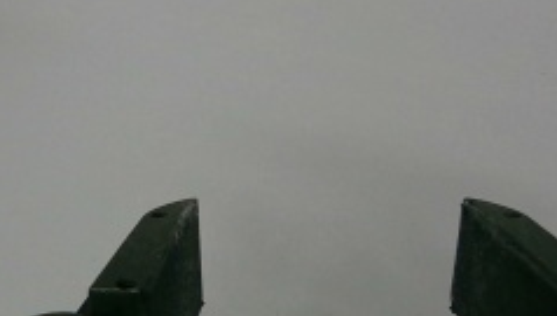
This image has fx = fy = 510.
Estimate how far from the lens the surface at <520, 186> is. 16.1 centimetres.
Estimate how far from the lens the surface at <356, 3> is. 23.1 centimetres.
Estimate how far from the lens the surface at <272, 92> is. 19.2 centimetres.
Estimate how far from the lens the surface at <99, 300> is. 6.6 centimetres.
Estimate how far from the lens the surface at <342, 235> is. 14.8 centimetres.
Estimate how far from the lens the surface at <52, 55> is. 20.8 centimetres.
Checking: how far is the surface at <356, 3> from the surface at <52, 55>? 13.0 centimetres.
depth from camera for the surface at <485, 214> 9.1 centimetres.
